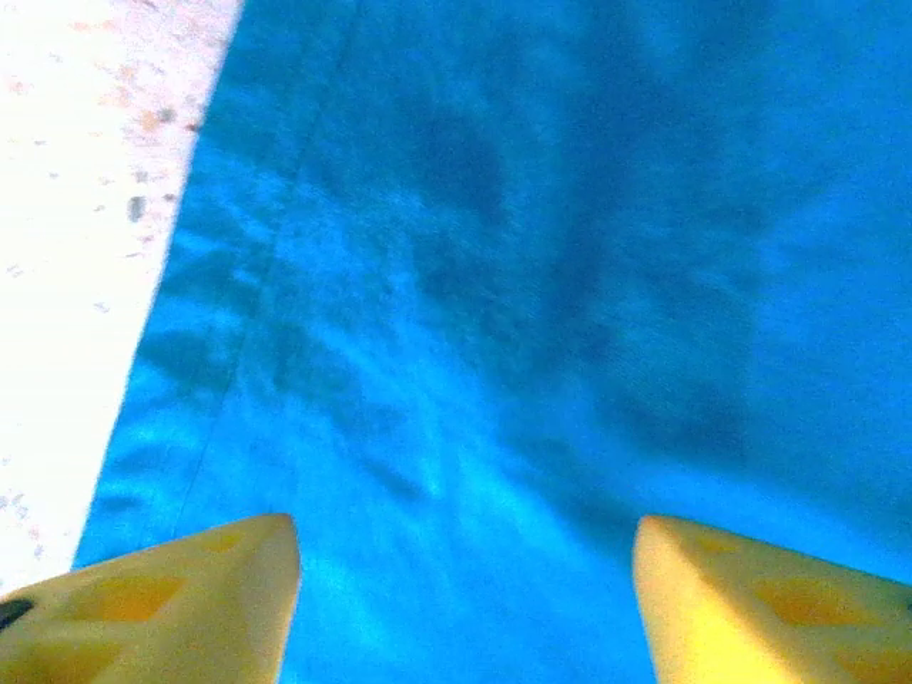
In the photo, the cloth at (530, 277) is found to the right of the gripper.
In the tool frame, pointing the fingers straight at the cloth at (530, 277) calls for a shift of 12 mm right and 36 mm up.
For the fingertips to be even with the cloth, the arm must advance 33 mm.
